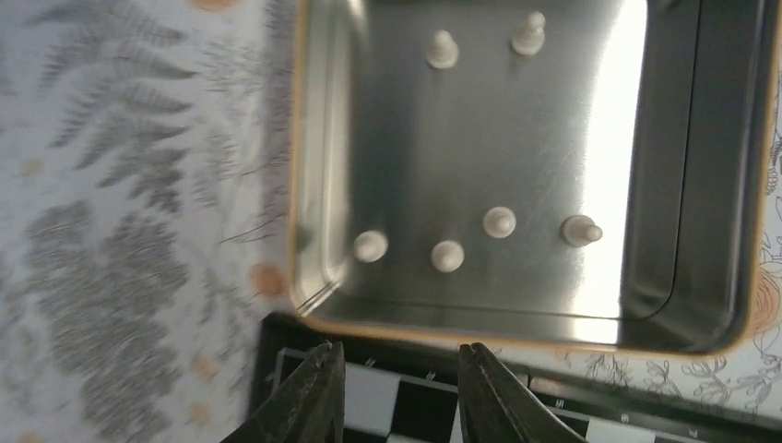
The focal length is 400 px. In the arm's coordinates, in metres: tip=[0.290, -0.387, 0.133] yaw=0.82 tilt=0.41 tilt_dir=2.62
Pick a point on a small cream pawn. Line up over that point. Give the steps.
Small cream pawn: pixel (449, 251)
Going straight down, the gripper lands at: (422, 276)
Error right in the image ≈ 0.014 m
Error up in the image ≈ 0.013 m
Image right, in the arm's axes = (cos(yaw), sin(yaw)) = (cos(0.82), sin(0.82)) = (0.682, 0.731)
Image up, in the arm's axes = (-sin(yaw), cos(yaw)) = (-0.731, 0.682)
Move = error right × image right + error up × image up = 0.014 × (0.682, 0.731) + 0.013 × (-0.731, 0.682) = (0.000, 0.019) m
New position = tip + move = (0.290, -0.387) + (0.000, 0.019) = (0.290, -0.368) m
Length of the move = √(0.000² + 0.019²) = 0.019 m
Lined up before moving (within 0.02 m)? 0.019 < 0.02, so yes
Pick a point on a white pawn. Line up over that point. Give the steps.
White pawn: pixel (444, 50)
Going straight down, the gripper lands at: (422, 276)
Error right in the image ≈ 0.012 m
Error up in the image ≈ 0.113 m
Image right, in the arm's axes = (cos(yaw), sin(yaw)) = (cos(0.82), sin(0.82)) = (0.682, 0.731)
Image up, in the arm's axes = (-sin(yaw), cos(yaw)) = (-0.731, 0.682)
Move = error right × image right + error up × image up = 0.012 × (0.682, 0.731) + 0.113 × (-0.731, 0.682) = (-0.074, 0.086) m
New position = tip + move = (0.290, -0.387) + (-0.074, 0.086) = (0.216, -0.301) m
Length of the move = √((-0.074)² + 0.086²) = 0.113 m
Lined up before moving (within 0.02 m)? 0.113 ≥ 0.02, so no
